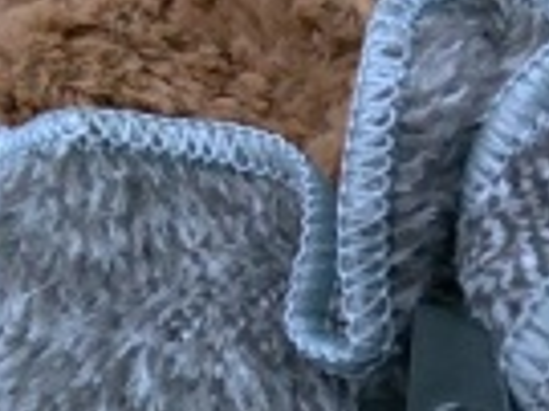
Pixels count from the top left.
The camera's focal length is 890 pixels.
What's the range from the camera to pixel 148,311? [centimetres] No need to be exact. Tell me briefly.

In camera coordinates, pixel 148,311 has a depth of 11 cm.

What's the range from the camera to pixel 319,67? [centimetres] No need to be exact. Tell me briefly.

In camera coordinates, pixel 319,67 has a depth of 14 cm.

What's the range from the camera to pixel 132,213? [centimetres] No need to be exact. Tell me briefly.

In camera coordinates, pixel 132,213 has a depth of 11 cm.

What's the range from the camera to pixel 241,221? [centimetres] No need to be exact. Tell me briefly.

In camera coordinates, pixel 241,221 has a depth of 11 cm.

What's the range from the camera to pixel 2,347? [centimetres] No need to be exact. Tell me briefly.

In camera coordinates, pixel 2,347 has a depth of 10 cm.

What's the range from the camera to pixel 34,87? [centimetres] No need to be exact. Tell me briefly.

In camera coordinates, pixel 34,87 has a depth of 14 cm.

